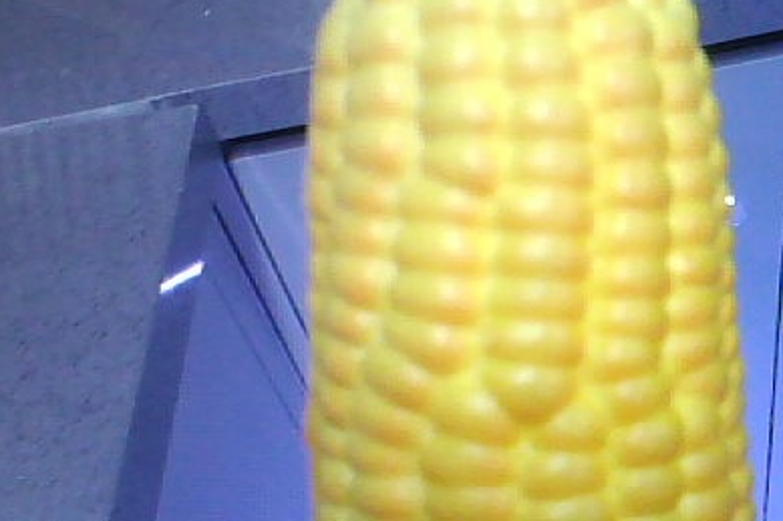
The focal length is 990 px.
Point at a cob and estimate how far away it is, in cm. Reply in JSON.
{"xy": [528, 435], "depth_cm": 8.6}
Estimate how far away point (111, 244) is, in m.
0.561
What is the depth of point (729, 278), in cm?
9.8
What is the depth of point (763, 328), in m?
0.901
